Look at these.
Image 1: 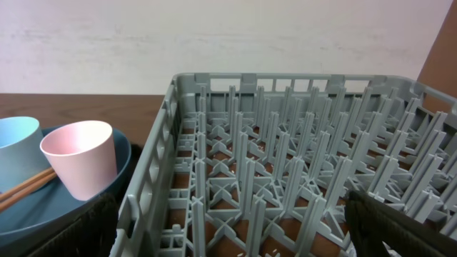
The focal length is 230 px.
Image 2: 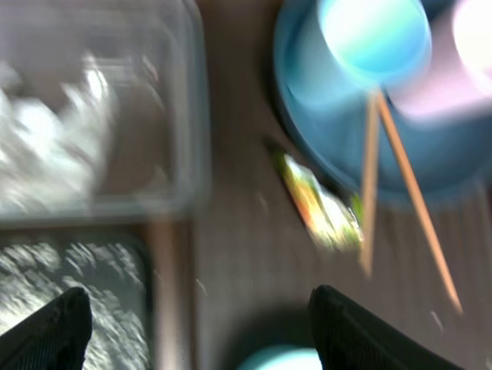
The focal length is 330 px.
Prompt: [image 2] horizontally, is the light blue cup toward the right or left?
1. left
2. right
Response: 2. right

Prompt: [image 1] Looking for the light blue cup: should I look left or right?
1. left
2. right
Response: 1. left

